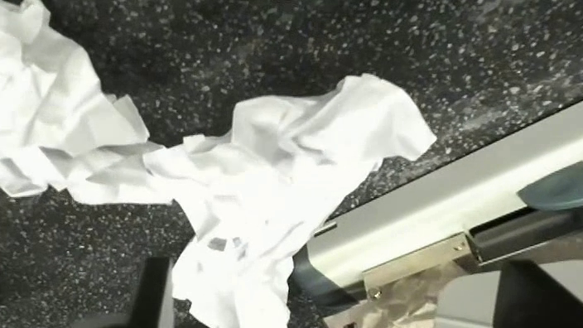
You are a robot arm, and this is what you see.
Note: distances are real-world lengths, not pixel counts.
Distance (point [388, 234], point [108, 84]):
15.8 cm.
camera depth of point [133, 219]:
31.9 cm.
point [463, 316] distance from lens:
28.9 cm.
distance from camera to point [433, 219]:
31.0 cm.
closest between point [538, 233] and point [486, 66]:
Point [486, 66].
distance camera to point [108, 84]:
25.1 cm.
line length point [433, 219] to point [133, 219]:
15.5 cm.
